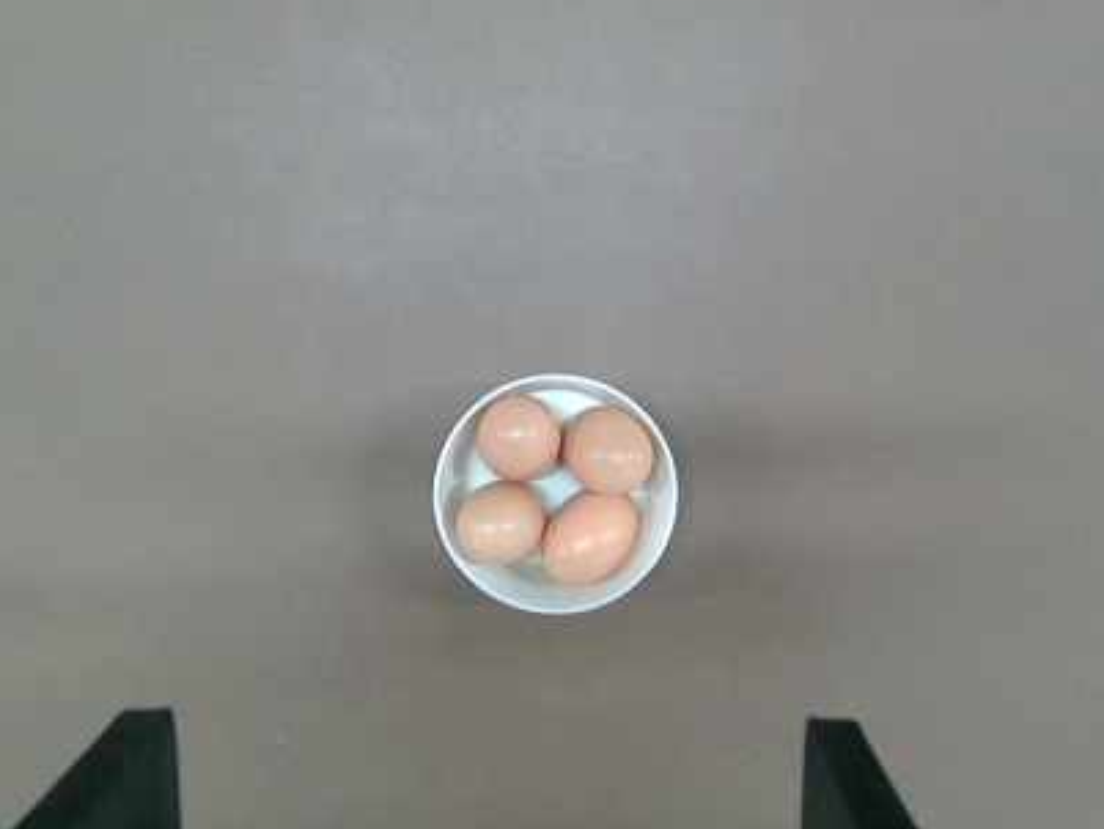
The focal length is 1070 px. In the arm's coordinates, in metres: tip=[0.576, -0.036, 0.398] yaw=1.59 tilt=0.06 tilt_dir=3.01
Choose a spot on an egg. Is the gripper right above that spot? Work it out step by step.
Egg: pixel (591, 539)
Going straight down, the gripper lands at: (535, 433)
Gap right in the image: about 0.026 m
Gap up in the image: about -0.053 m
Image right, in the arm's axes = (cos(yaw), sin(yaw)) = (cos(1.59), sin(1.59)) = (-0.019, 1.000)
Image up, in the arm's axes = (-sin(yaw), cos(yaw)) = (-1.000, -0.019)
Move = gap right * image right + gap up * image up = 0.026 * (-0.019, 1.000) + (-0.053) * (-1.000, -0.019) = (0.053, 0.027) m
Target = tip + move = (0.576, -0.036) + (0.053, 0.027) = (0.629, -0.009) m
Distance to move = sqrt(0.053^2 + 0.027^2) = 0.059 m
Lined up (within 0.02 m)? 0.059 >= 0.02, so no
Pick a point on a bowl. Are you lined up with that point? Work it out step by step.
Bowl: pixel (462, 470)
Going straight down, the gripper lands at: (535, 433)
Gap right in the image: about -0.037 m
Gap up in the image: about -0.021 m
Image right, in the arm's axes = (cos(yaw), sin(yaw)) = (cos(1.59), sin(1.59)) = (-0.019, 1.000)
Image up, in the arm's axes = (-sin(yaw), cos(yaw)) = (-1.000, -0.019)
Move = gap right * image right + gap up * image up = -0.037 * (-0.019, 1.000) + (-0.021) * (-1.000, -0.019) = (0.022, -0.037) m
Target = tip + move = (0.576, -0.036) + (0.022, -0.037) = (0.598, -0.073) m
Distance to move = sqrt(0.022^2 + (-0.037)^2) = 0.043 m
Lined up (within 0.02 m)? 0.043 >= 0.02, so no
